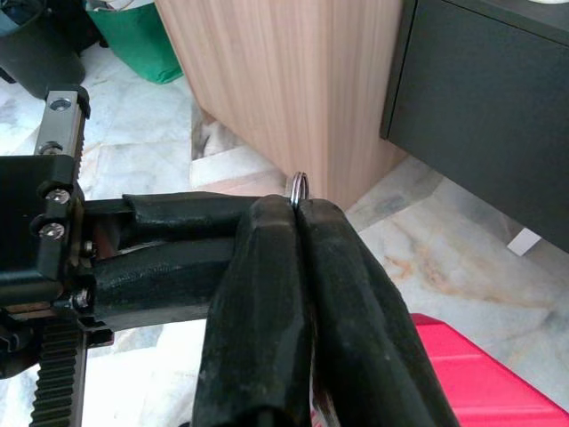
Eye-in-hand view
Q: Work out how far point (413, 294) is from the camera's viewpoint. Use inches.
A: around 33.2 in
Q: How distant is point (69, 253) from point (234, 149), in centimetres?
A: around 107.5 cm
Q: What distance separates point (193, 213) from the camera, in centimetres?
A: around 10.4 cm
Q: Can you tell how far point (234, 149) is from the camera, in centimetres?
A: around 113.9 cm
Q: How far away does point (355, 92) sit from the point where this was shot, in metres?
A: around 0.648 m
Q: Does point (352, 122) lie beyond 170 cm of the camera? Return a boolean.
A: false
